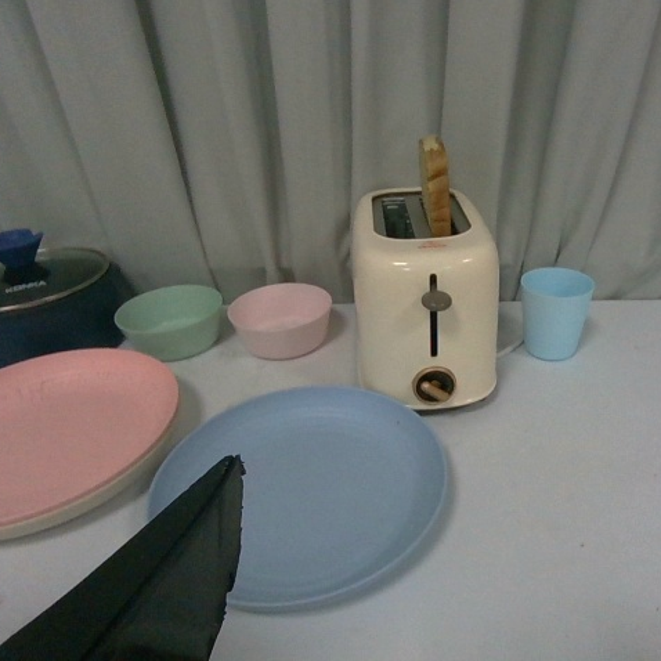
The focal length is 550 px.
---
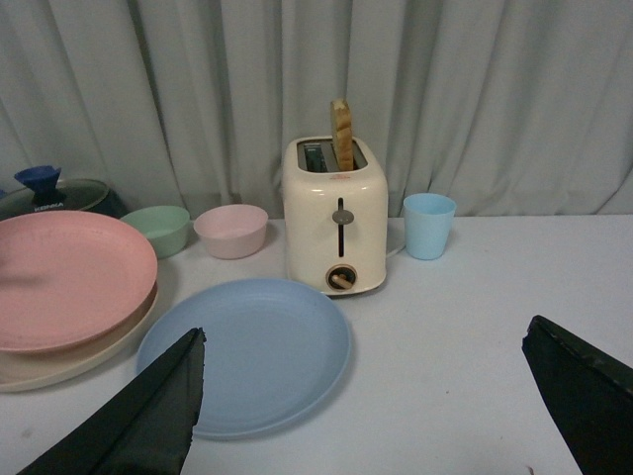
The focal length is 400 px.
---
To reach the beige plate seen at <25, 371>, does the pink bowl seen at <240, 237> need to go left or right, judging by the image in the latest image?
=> Left
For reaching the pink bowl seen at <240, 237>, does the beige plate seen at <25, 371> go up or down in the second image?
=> Up
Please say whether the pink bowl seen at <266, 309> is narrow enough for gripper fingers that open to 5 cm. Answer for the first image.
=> No
